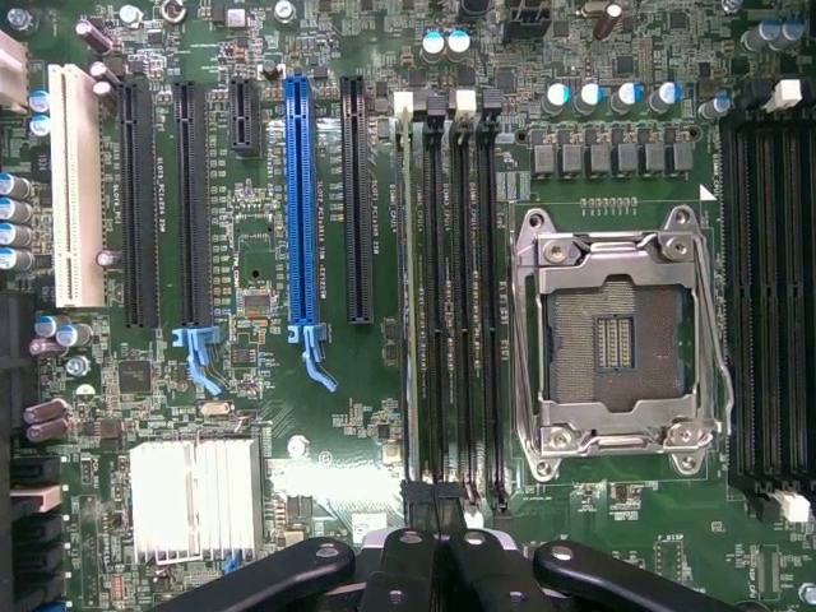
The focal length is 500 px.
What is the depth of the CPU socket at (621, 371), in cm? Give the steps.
Actual size ~ 8.3 cm
Edges: (616, 233), (625, 453)
Size in pixels = sqrt((625 - 616)**2 + (453 - 233)**2) = 220 px
Distance from the camera = focal length * actual size / size in pixels = 500 * 8.3 / 220 = 18.9 cm
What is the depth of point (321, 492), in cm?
19.1
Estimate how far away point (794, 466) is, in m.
0.19
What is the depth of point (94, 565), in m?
0.19
